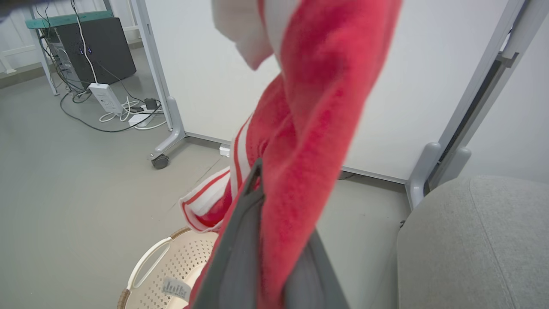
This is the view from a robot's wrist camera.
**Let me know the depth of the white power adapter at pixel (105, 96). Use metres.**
That's 1.07 metres.

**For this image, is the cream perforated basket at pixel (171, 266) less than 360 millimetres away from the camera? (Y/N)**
N

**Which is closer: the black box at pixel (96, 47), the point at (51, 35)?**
Looks like the point at (51, 35).

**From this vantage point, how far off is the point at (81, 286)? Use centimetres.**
50 centimetres, roughly.

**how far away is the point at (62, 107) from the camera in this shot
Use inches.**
Around 52 inches.

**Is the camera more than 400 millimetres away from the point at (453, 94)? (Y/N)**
Y

